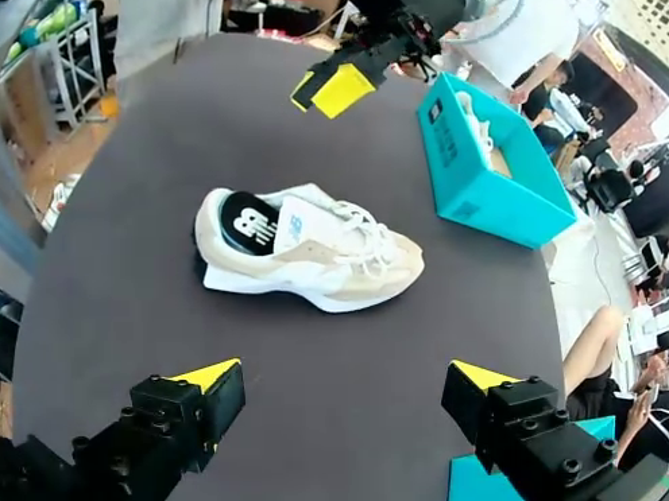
Tell me how far into the scene the spot at pixel (x=150, y=155) sits, measured from the camera.
[a] 15.2 in
[b] 7.2 in
Answer: [a]
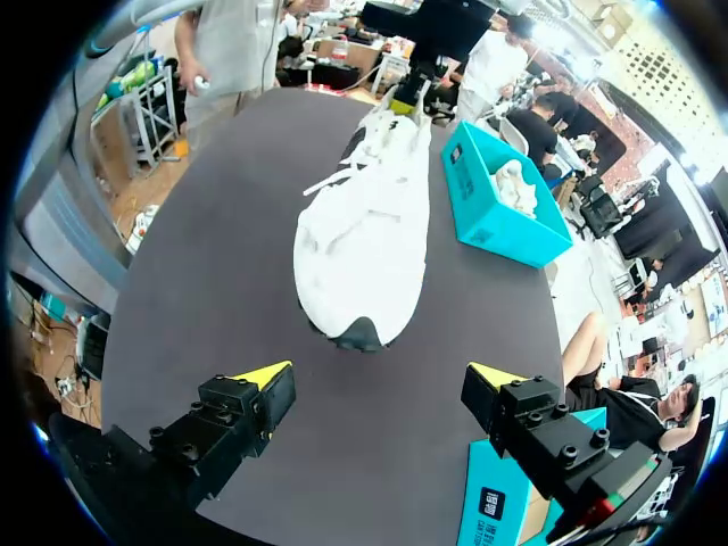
Tell me how far into the scene the spot at pixel (x=430, y=393) sits, measured from the camera.
[a] 13.5 in
[b] 6.6 in
[c] 3.3 in
[d] 1.6 in
Answer: [a]
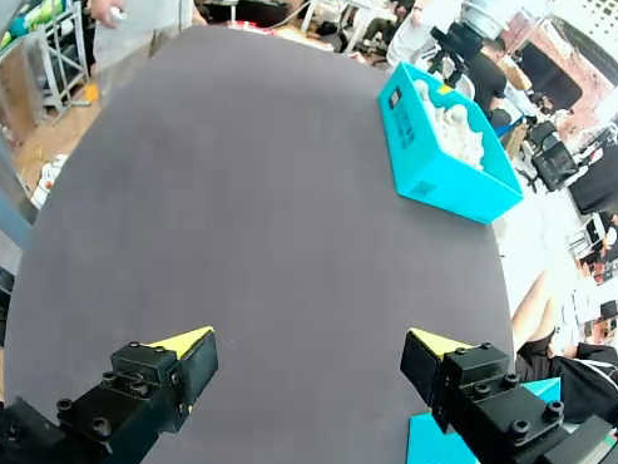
Tell me how far into the scene the spot at pixel (x=426, y=114) sits, measured from the camera.
[a] 8.0 in
[b] 17.3 in
[c] 37.4 in
Answer: [b]
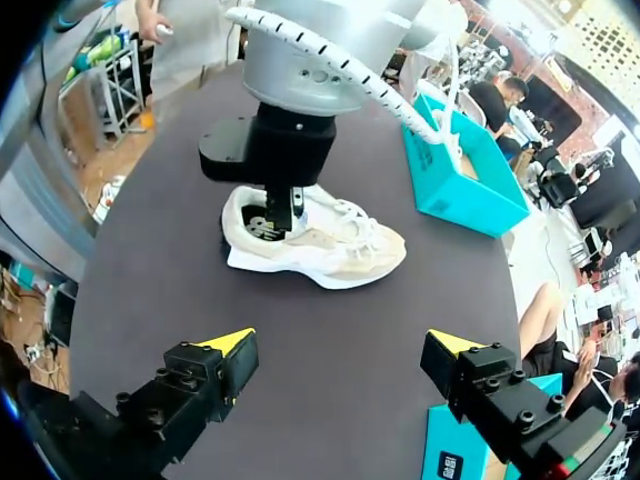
Tell me how far into the scene the spot at pixel (x=279, y=443) sits, measured from the camera.
[a] 55.4 in
[b] 30.4 in
[c] 16.6 in
[d] 9.1 in
Answer: [d]
